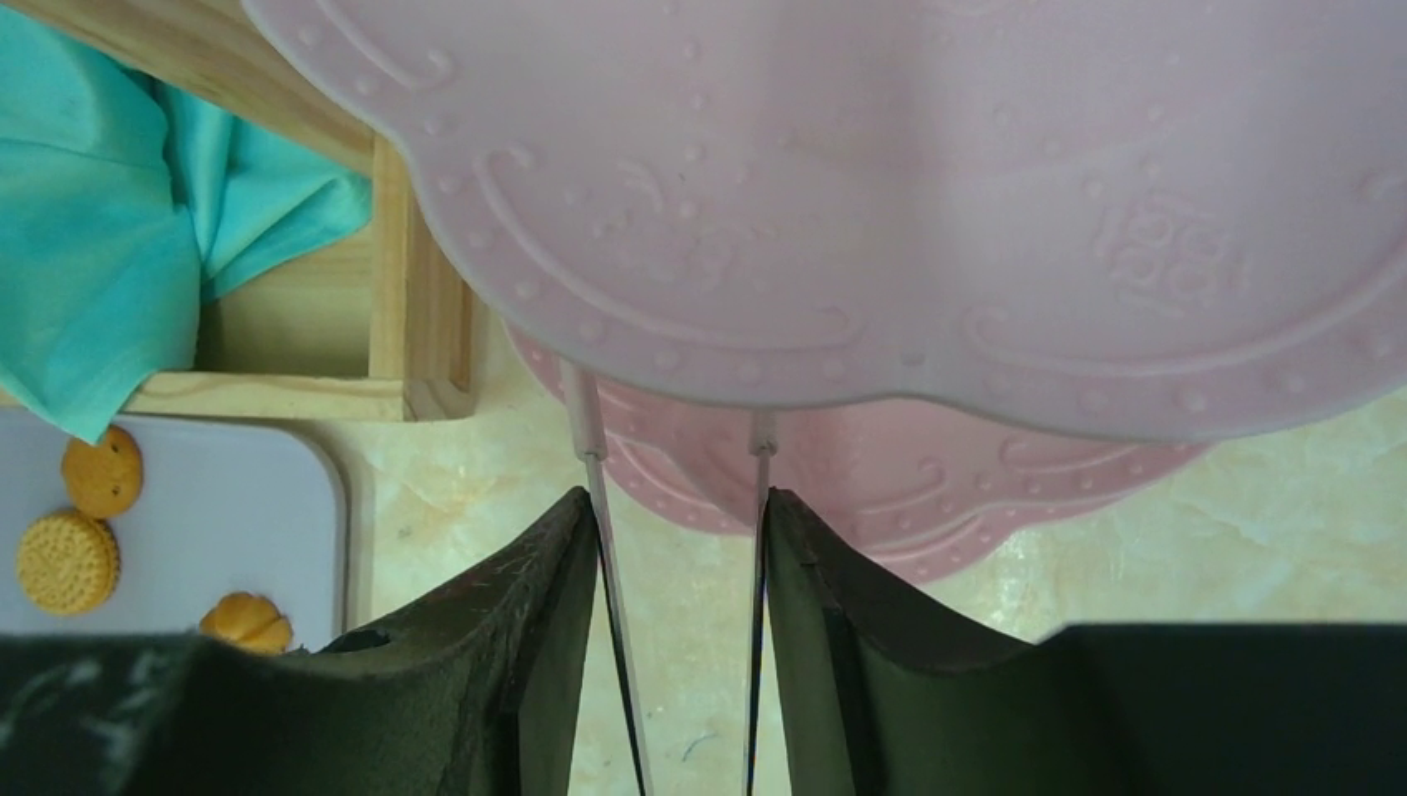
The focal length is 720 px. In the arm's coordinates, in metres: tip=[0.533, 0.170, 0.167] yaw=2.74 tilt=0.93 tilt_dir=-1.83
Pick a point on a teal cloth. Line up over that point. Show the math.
Teal cloth: at (163, 199)
Going straight down, the gripper lands at: (756, 471)
Error right in the image: about -0.239 m
Error up in the image: about 0.108 m
Image right, in the arm's axes = (cos(yaw), sin(yaw)) = (cos(2.74), sin(2.74)) = (-0.920, 0.391)
Image up, in the arm's axes = (-sin(yaw), cos(yaw)) = (-0.391, -0.920)
Move = error right * image right + error up * image up = -0.239 * (-0.920, 0.391) + 0.108 * (-0.391, -0.920) = (0.178, -0.193) m
Goal = tip + move = (0.533, 0.170) + (0.178, -0.193) = (0.711, -0.023) m
Distance to move = sqrt(0.178^2 + (-0.193)^2) = 0.263 m
Lined up already (within 0.02 m)? 0.263 >= 0.02, so no
